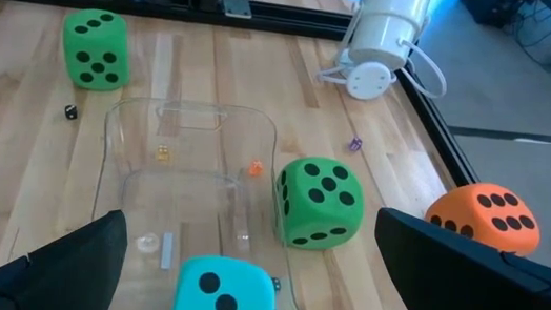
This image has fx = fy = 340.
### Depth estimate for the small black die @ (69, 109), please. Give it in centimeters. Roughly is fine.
Approximately 44 centimeters.

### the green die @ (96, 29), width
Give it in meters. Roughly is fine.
Approximately 0.08 meters.

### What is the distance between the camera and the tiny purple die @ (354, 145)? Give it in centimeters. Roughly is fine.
Approximately 51 centimeters.

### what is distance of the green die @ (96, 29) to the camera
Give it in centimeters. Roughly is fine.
Approximately 44 centimeters.

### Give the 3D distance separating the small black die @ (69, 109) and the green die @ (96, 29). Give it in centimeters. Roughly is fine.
Approximately 11 centimeters.

